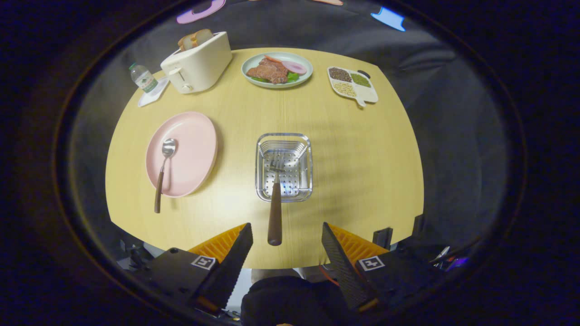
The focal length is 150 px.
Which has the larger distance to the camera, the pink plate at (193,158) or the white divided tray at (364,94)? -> The white divided tray.
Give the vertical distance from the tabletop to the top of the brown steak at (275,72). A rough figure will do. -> It reaches 6 cm.
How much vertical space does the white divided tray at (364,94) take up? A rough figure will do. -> Its top is 2 cm up.
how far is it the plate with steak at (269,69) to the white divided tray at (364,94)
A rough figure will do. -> Close to 29 cm.
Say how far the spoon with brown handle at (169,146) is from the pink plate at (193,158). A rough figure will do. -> About 8 cm, straight-line.
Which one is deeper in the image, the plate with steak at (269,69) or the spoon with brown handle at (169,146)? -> The plate with steak.
